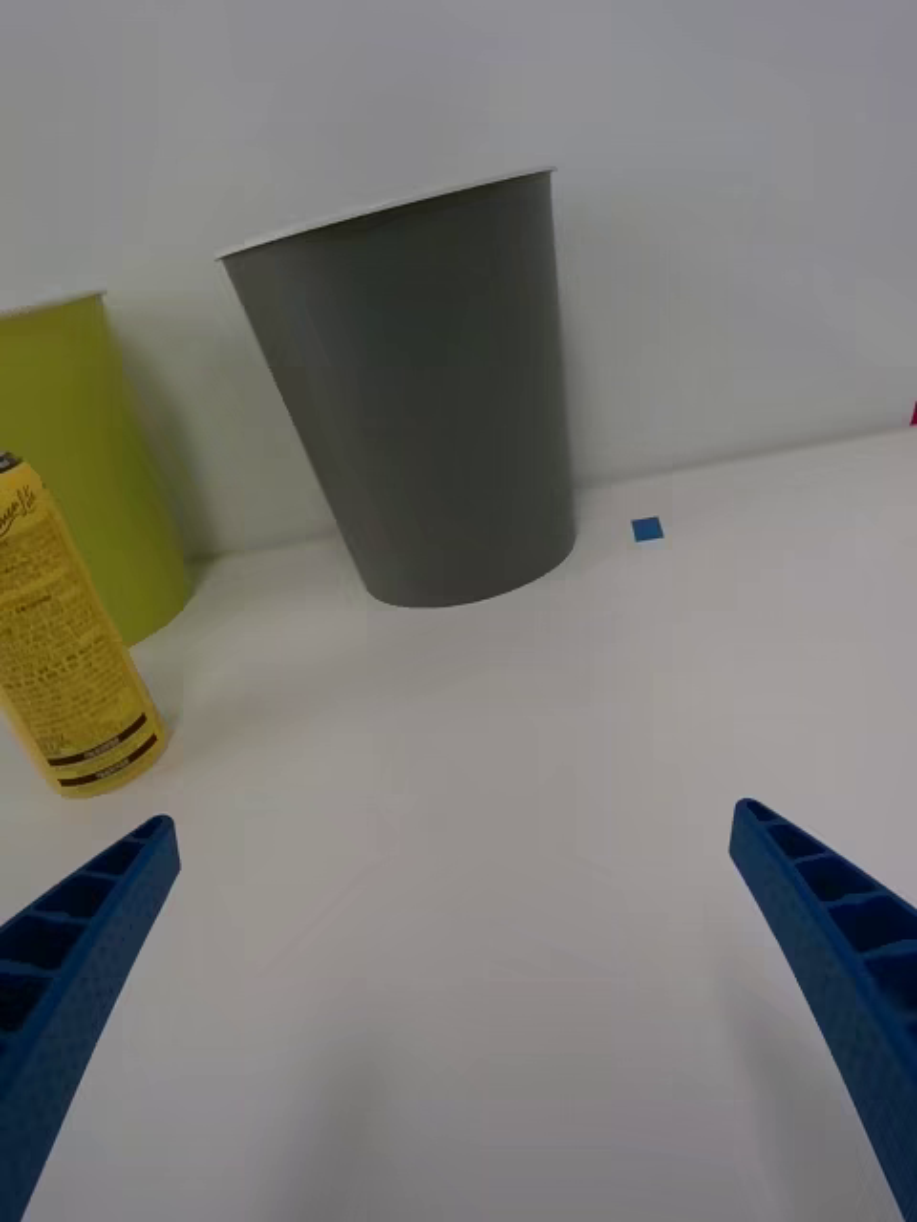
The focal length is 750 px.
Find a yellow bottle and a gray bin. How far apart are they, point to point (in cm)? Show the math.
Yellow bottle: pixel (65, 659), depth: about 34.8 cm
Gray bin: pixel (423, 403), depth: about 41.9 cm
Offset in the image plane: about 21.5 cm
Depth offset = 41.9 - 34.8 = 7.1 cm
Total distance = sqrt(offset in the image plane^2 + depth offset^2) = sqrt(21.5^2 + 7.1^2) = 22.6 cm
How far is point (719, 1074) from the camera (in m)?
0.200
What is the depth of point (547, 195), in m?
0.415
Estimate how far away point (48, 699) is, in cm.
34.9
